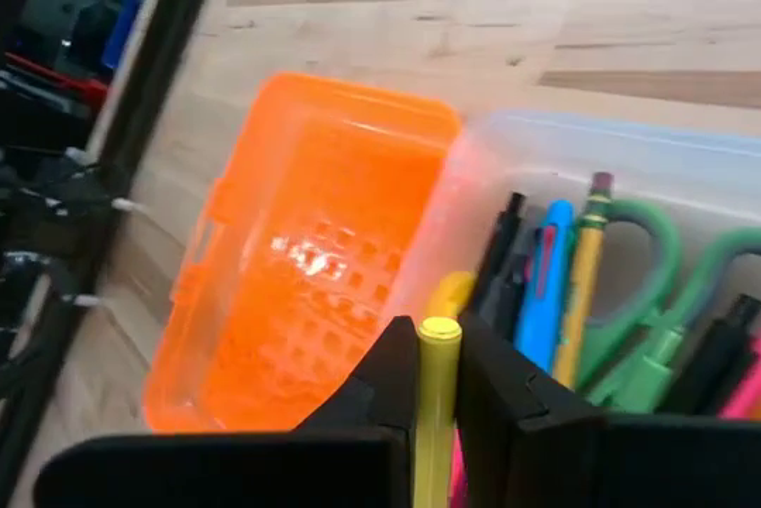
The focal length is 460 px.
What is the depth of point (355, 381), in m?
0.07
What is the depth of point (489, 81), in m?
0.22
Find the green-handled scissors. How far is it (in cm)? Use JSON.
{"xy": [633, 387], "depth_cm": 13.4}
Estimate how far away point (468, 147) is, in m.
0.18
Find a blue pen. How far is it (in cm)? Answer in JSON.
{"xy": [544, 294], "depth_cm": 15.4}
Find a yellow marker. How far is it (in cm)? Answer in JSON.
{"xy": [438, 330], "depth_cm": 9.1}
